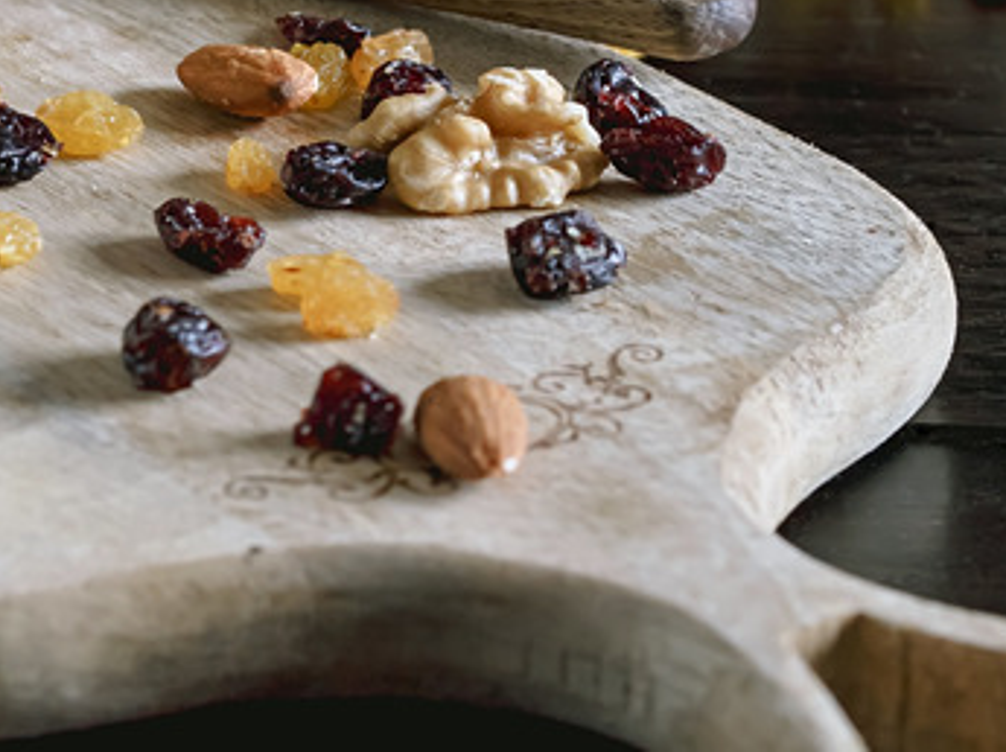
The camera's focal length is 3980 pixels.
**Question:** How far would I have to move to get from the spot at x=788, y=190 to the walnut half at x=500, y=150 in a straight line? In m, please. Round it. Answer in JSON.
**Answer:** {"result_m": 0.04}

**Question:** At what distance from the camera does the walnut half at x=500, y=150 appear? In m, please. Round it. Answer in JSON.
**Answer:** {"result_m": 0.57}

**Question:** Estimate depth: the spot at x=864, y=488. In m, please. Round it. Answer in JSON.
**Answer:** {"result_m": 0.54}

**Question:** depth from camera for the spot at x=788, y=190
In m, please. Round it. Answer in JSON.
**Answer:** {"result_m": 0.57}

**Question:** Please report the distance between the lens and the spot at x=747, y=438. In m, please. Round it. Answer in JSON.
**Answer:** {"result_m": 0.52}

**Question:** distance from camera to the spot at x=782, y=260? In m, please. Round it. Answer in JSON.
**Answer:** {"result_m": 0.55}

